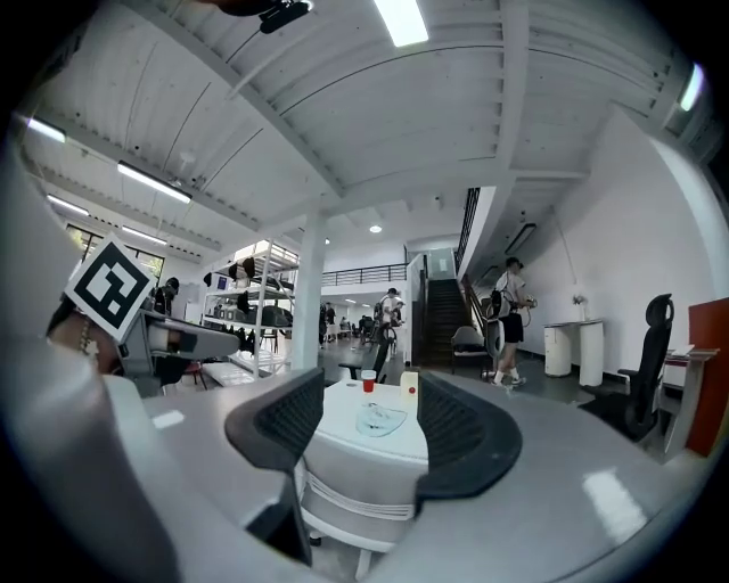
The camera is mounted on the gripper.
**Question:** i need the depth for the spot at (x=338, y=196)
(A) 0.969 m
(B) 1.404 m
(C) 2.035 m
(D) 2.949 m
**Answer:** C

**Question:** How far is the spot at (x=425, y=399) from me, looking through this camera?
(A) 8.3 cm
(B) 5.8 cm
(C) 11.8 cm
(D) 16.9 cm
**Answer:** A

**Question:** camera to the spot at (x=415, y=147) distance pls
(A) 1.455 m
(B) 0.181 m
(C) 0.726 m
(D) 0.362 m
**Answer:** A

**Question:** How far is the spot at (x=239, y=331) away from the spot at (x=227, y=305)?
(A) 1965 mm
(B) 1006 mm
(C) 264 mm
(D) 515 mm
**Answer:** B

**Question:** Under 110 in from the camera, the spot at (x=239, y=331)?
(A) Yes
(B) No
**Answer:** A

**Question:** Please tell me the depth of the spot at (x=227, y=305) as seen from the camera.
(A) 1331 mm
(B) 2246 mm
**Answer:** B

